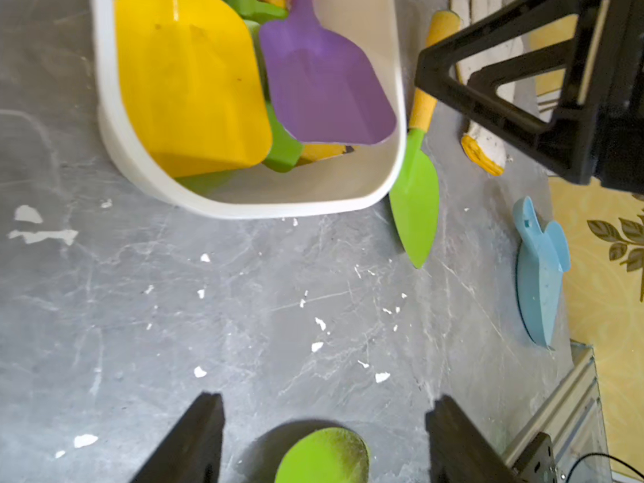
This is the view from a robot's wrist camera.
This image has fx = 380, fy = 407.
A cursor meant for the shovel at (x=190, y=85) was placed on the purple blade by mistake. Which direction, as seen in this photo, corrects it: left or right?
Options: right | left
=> left
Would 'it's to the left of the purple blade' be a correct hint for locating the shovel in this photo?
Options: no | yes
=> yes
